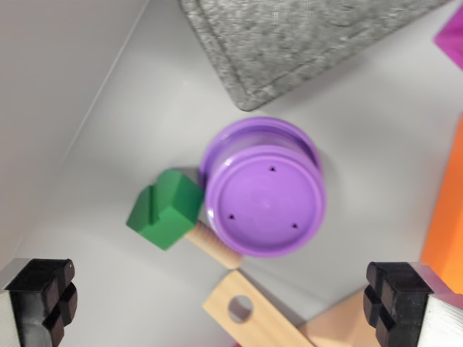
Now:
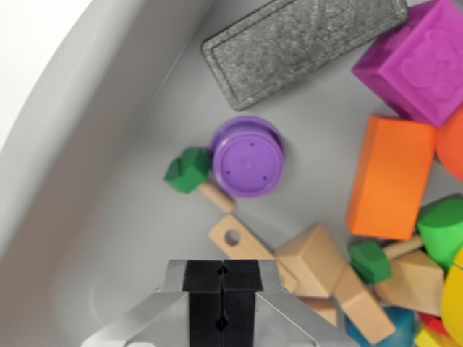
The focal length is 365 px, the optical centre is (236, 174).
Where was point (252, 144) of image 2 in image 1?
[272, 168]
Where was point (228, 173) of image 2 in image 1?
[232, 217]
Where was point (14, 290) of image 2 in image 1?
out of view
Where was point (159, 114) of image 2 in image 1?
[119, 118]
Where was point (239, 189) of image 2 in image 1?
[250, 243]
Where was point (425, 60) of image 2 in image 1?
out of view
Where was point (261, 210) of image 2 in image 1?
[285, 264]
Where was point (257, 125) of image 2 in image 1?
[279, 133]
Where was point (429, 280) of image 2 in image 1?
out of view
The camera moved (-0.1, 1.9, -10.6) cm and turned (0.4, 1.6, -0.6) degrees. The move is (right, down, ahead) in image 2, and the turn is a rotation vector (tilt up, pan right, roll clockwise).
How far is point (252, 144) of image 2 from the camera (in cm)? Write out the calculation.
Match in image 1: (272, 168)
Lens distortion: small
With the camera's turn undone = (272, 168) rotated by (-0.4, -1.6, 0.6) degrees = (262, 171)
Shift in y = 171 - 144 = 27 px
Pixels from centre = 171 - 174 = -3 px
Depth = (focal length * move down - pixels from centre * move ahead) / shift = (365 * 1.9 - (-3) * (-10.6)) / 27 = (693.5 - 31.8) / 27 = 661.7 / 27 = 24.5 cm
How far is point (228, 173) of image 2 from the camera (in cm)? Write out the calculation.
Match in image 1: (232, 217)
Lens distortion: small
With the camera's turn undone = (232, 217) rotated by (-0.4, -1.6, 0.6) degrees = (221, 220)
Shift in y = 220 - 173 = 47 px
Pixels from centre = 220 - 174 = 46 px
Depth = (focal length * move down - pixels from centre * move ahead) / shift = (365 * 1.9 - 46 * (-10.6)) / 47 = (693.5 - (-487.6)) / 47 = 1181.1 / 47 = 25.1 cm
